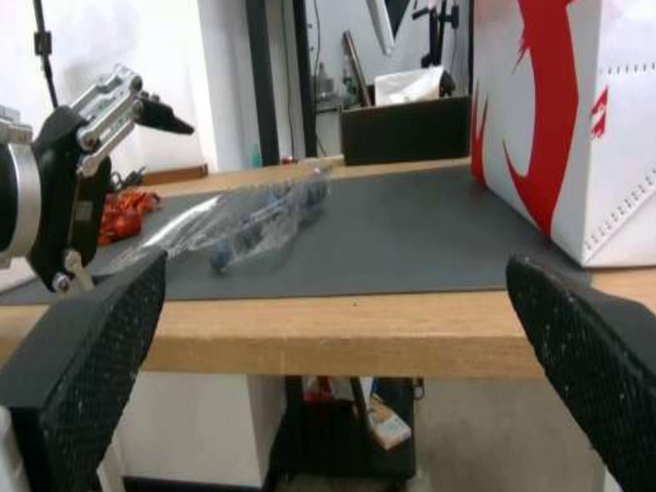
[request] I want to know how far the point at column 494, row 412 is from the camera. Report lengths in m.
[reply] 1.460 m
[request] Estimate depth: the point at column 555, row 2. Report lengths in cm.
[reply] 29.1 cm
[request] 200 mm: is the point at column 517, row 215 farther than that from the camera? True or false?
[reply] true
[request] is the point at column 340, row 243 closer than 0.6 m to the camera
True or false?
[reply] true
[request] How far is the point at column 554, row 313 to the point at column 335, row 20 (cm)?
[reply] 280.2 cm
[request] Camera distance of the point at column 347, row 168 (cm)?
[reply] 77.6 cm
